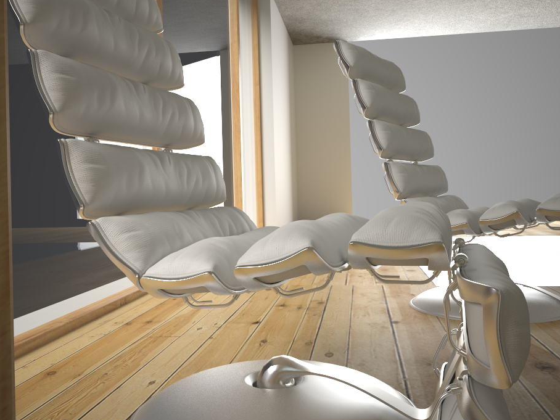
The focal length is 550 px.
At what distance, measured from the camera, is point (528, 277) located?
8.40ft

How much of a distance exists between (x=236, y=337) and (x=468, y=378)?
36.1 inches

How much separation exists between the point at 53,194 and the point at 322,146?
5.96 meters

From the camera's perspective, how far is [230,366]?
1179 millimetres

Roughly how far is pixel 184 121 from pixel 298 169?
6.29 metres

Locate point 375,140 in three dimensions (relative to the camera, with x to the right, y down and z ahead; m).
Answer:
(0.33, -0.24, 1.89)

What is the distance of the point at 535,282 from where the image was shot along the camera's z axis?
241 cm

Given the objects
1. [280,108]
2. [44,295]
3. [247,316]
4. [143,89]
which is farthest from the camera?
[280,108]

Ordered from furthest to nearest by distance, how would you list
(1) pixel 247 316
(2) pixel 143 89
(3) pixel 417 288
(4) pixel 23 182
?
(3) pixel 417 288 > (1) pixel 247 316 > (4) pixel 23 182 > (2) pixel 143 89

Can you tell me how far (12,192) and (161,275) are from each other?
0.88 metres

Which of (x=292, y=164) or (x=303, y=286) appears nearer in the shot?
(x=303, y=286)

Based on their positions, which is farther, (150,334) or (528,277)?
(528,277)

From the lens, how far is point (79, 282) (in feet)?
6.06

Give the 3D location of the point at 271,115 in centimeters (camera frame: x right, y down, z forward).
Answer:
(-9, -94, 541)

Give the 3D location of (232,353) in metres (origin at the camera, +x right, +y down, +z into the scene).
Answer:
(-0.13, 0.38, 1.47)

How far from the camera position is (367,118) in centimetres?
200

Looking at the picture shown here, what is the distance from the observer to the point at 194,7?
3258 millimetres

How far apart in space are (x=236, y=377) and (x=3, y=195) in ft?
2.61

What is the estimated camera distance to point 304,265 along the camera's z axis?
2.52 feet

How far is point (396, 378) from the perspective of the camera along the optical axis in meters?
1.24

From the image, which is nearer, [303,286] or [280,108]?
[303,286]

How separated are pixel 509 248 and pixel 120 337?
295cm

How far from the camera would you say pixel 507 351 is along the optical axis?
676 mm
